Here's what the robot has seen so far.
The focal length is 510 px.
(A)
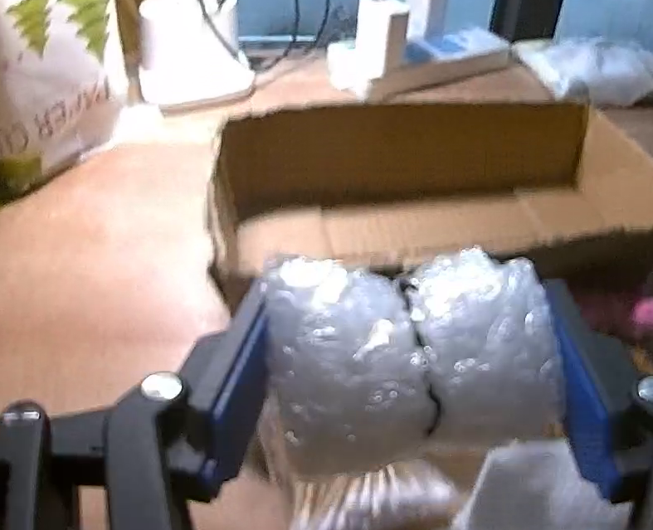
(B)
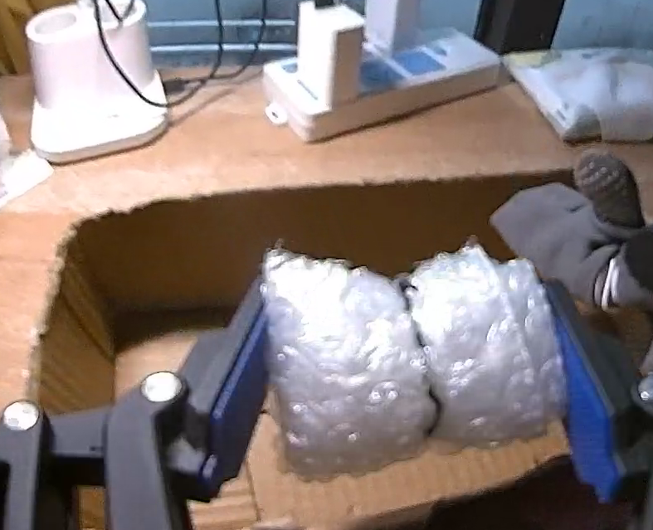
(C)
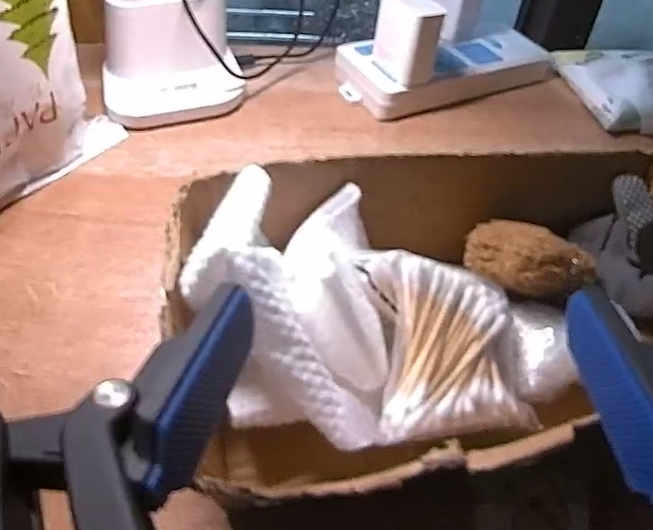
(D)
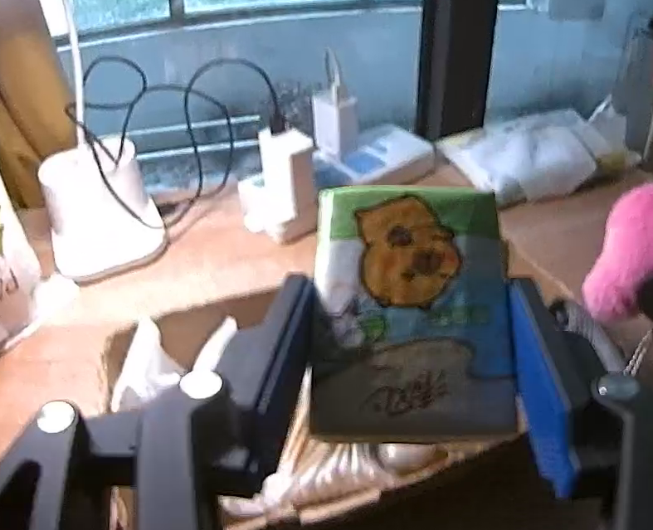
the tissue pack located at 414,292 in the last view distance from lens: 4.5 inches.
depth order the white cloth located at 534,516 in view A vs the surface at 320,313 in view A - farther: The white cloth located at 534,516 in view A.
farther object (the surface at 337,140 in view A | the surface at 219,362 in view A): The surface at 337,140 in view A.
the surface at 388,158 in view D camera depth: 18.7 inches.
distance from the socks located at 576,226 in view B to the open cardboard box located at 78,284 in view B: 7.7 inches.
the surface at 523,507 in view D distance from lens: 9.7 inches.
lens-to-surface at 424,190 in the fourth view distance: 4.9 inches.
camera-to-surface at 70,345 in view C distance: 8.6 inches.
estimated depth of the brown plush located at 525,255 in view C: 7.8 inches.
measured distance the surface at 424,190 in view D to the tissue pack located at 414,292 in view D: 1.1 inches.
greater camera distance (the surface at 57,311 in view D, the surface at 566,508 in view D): The surface at 57,311 in view D.
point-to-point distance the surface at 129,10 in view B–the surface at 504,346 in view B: 13.1 inches.
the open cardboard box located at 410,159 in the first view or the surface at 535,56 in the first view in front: The open cardboard box located at 410,159 in the first view.
